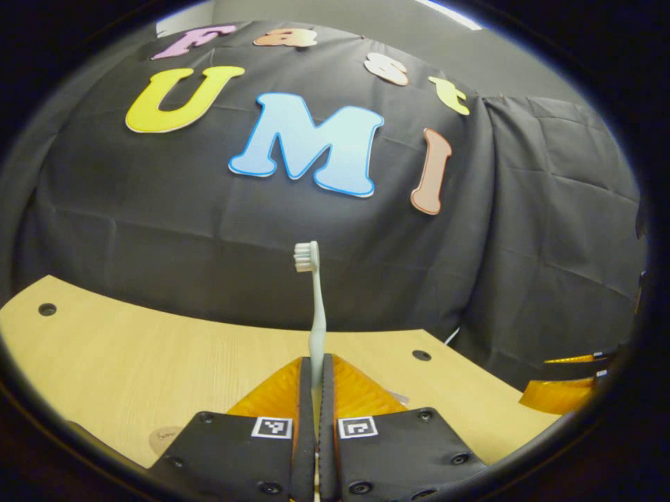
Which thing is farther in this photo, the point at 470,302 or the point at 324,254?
the point at 470,302

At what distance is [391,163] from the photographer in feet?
2.191

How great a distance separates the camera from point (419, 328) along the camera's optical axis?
81.4 cm

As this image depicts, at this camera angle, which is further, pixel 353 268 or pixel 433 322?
pixel 433 322

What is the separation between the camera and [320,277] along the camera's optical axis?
639 millimetres

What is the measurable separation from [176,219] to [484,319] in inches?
44.91

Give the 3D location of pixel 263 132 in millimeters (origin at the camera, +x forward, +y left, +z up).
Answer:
(530, 194, 386)

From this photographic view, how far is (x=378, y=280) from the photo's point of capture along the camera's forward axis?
0.708 meters

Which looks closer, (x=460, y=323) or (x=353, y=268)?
(x=353, y=268)

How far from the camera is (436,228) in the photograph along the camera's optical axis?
2.476ft

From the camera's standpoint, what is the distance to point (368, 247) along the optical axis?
0.681m

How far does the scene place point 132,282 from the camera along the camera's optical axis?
17.41 inches

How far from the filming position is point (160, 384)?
0.204 metres

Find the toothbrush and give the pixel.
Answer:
[317, 307]

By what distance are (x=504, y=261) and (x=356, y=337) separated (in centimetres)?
67.8

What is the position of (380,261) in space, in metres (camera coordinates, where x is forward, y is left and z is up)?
(0.701, -0.146, -0.038)

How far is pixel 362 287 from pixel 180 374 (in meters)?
0.568

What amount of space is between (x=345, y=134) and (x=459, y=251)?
2.106 feet
